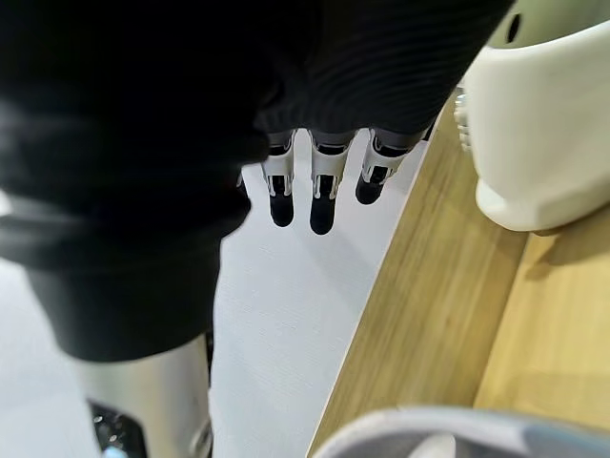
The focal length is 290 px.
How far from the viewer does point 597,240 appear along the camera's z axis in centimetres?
8.5

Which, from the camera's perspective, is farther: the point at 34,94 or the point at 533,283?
the point at 533,283

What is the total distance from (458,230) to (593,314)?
97mm

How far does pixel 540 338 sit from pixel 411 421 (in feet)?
0.184

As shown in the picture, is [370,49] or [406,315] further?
[406,315]

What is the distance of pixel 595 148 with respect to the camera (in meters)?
0.096

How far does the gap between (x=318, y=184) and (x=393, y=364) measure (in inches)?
4.44

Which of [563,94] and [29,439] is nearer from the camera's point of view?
[563,94]

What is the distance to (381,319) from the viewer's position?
0.581 feet

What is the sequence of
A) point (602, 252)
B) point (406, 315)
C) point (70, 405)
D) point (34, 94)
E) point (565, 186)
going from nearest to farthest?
point (34, 94) → point (602, 252) → point (565, 186) → point (406, 315) → point (70, 405)

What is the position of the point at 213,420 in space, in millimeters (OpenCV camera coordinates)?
(-72, 154, 247)

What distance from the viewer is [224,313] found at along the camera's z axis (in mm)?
267

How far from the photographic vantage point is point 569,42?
0.085 meters

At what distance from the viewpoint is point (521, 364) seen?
0.370 ft

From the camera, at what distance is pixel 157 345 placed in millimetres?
50

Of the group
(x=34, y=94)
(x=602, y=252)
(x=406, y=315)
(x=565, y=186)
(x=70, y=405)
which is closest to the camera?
(x=34, y=94)

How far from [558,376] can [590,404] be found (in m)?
0.017

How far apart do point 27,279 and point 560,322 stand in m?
0.141

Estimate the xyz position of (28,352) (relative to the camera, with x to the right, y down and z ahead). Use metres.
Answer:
(-0.266, 0.110, 0.280)

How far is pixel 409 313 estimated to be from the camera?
0.173 meters

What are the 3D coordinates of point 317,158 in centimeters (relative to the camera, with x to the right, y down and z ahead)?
(0.9, -3.8, 13.3)

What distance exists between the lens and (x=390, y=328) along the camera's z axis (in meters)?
0.174

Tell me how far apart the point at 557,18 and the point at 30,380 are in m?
0.449
